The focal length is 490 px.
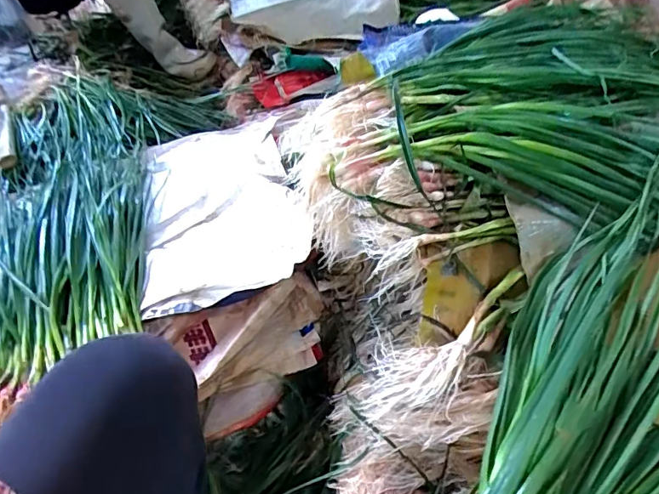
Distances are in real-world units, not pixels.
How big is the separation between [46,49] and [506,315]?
161.3cm

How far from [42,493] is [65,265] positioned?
468mm

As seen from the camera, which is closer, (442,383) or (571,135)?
(442,383)

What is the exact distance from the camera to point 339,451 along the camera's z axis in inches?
24.12

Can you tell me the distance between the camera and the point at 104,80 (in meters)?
1.142

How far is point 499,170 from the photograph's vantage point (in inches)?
21.95

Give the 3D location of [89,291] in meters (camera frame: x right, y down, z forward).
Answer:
(-0.359, 0.066, 0.723)

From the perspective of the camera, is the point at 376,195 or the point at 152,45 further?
the point at 152,45

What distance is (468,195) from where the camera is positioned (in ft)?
1.841

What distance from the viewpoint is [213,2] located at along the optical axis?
4.448 feet

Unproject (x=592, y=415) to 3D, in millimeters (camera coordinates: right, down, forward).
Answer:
(197, 127, 375)

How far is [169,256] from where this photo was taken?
78.6 centimetres

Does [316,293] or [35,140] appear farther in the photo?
[35,140]

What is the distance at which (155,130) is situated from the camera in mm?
1020

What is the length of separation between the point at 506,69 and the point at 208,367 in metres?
0.567

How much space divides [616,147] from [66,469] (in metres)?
0.630

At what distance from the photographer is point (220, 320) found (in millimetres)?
717

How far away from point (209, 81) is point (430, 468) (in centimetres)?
125.4

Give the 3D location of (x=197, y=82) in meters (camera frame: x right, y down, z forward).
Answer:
(-0.386, -0.482, 1.420)

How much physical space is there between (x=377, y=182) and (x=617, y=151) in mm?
276

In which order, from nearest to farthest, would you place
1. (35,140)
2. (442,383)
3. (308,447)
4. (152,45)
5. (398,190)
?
(442,383) < (398,190) < (308,447) < (35,140) < (152,45)

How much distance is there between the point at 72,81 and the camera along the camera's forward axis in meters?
1.083

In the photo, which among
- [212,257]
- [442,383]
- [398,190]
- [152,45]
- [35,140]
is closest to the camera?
[442,383]
